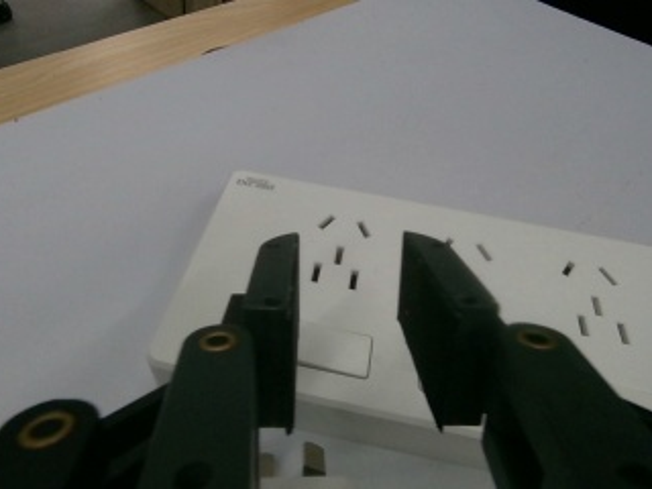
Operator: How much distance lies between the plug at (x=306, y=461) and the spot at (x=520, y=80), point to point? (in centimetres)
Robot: 27.8 cm
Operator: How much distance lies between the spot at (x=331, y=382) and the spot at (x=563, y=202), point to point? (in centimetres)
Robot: 16.2 cm
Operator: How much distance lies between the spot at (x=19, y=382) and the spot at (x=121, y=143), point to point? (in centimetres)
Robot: 12.4 cm
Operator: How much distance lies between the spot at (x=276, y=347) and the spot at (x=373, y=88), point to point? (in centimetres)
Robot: 23.2 cm
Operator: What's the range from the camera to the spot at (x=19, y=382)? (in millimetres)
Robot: 138 mm
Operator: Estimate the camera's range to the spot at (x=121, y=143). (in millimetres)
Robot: 217 mm
